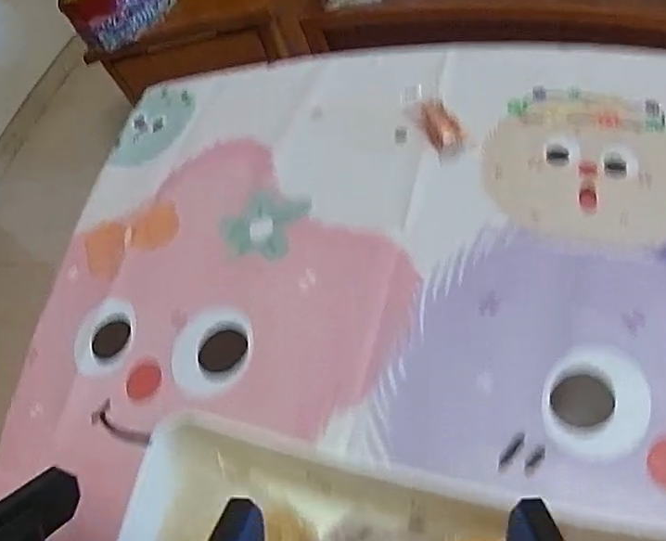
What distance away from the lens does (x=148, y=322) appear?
43.1 centimetres

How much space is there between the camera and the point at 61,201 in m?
1.720

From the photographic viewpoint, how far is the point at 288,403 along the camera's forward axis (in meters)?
0.357

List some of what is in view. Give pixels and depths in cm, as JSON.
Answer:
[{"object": "white snack box", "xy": [233, 457], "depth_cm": 29.3}]

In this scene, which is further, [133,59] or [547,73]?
[133,59]

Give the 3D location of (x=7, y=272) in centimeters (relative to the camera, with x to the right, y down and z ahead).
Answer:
(-106.0, -3.3, 163.7)

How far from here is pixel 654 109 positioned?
396mm

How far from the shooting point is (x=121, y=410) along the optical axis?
39.6 centimetres

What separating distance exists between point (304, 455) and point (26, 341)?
1469mm

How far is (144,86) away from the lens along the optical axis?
1257 millimetres

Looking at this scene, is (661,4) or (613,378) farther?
(661,4)

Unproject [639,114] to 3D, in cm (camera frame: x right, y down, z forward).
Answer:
(24.0, -13.5, 39.8)

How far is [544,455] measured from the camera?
0.290 meters

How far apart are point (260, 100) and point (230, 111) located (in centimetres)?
3.2

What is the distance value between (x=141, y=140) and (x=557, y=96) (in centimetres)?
40.7

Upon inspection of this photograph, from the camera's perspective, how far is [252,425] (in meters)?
0.355

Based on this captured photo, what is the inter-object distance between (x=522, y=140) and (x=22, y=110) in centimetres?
226.4
